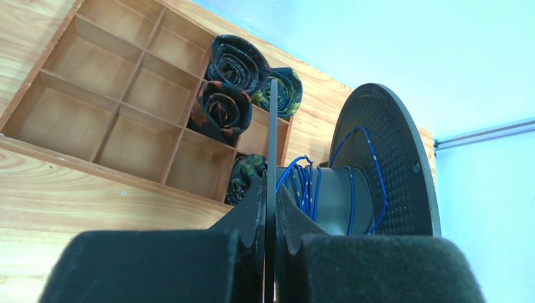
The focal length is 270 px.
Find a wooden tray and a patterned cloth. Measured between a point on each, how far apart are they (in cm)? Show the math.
Wooden tray: at (95, 117), depth ≈ 35.7 cm
Patterned cloth: at (221, 110), depth ≈ 42.2 cm
Difference in the image plane ≈ 15.7 cm
Depth difference = 42.2 - 35.7 = 6.5 cm
Total distance = √(difference in the image plane² + depth difference²) = √(15.7² + 6.5²) = 17.0 cm
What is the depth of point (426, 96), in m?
0.69
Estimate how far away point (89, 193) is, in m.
0.34
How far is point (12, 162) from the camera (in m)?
0.31
